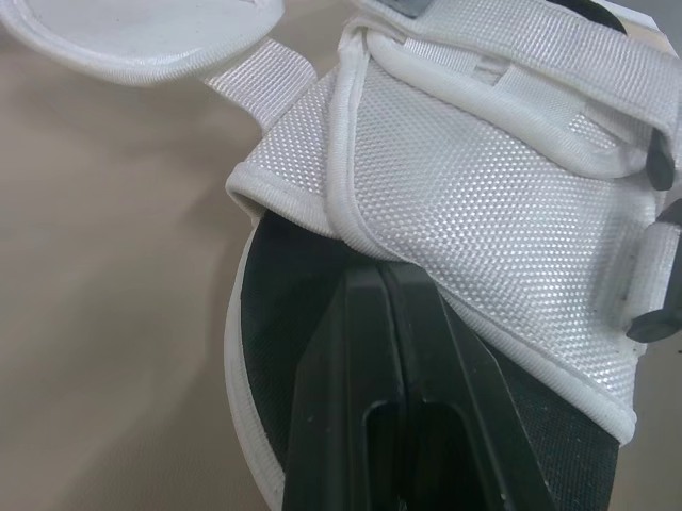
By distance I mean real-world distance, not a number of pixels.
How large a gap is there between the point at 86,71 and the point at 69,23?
1.5cm

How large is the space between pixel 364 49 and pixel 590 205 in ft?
0.231

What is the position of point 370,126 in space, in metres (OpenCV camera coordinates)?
(0.006, -0.030, 0.099)

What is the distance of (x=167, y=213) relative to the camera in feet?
0.394

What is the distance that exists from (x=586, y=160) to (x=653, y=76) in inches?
0.96

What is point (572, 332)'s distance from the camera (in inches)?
3.58

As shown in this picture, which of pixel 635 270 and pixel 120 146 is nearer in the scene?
pixel 635 270

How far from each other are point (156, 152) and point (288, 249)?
0.069m

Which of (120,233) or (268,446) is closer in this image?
(268,446)

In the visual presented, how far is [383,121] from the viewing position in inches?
3.95

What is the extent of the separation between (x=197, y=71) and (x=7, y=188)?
63 mm

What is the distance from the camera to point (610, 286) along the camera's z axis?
3.83 inches

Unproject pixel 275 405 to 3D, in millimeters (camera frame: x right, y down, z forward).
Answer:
(-13, 29, 80)

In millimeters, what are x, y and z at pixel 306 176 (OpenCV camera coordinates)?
(-9, -18, 97)

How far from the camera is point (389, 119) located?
0.331ft

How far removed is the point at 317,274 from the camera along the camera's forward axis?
92mm

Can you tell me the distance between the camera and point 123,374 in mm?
94

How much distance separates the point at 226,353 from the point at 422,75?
8.0 cm

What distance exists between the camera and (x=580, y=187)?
105 millimetres

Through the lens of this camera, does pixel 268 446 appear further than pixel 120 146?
No

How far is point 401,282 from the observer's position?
79 mm
